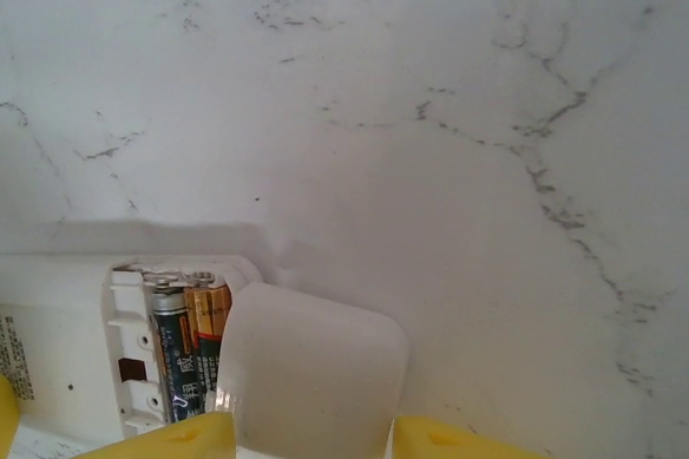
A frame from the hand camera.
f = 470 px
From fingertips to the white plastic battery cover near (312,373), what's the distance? about 13 millimeters
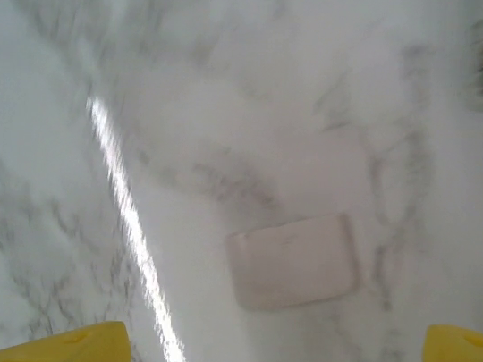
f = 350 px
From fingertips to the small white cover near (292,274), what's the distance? about 72 millimeters
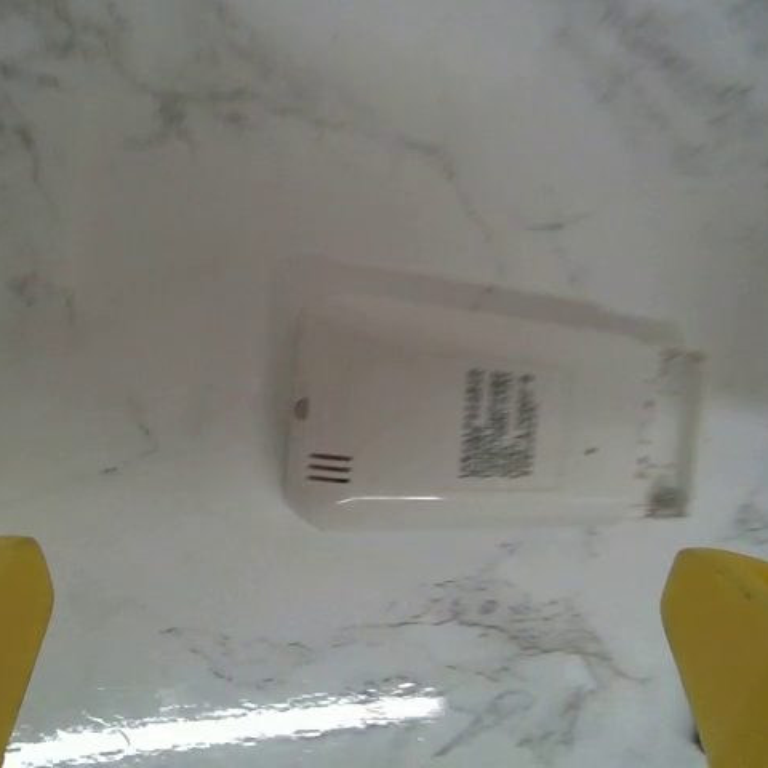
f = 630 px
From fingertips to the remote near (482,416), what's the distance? about 64 millimeters
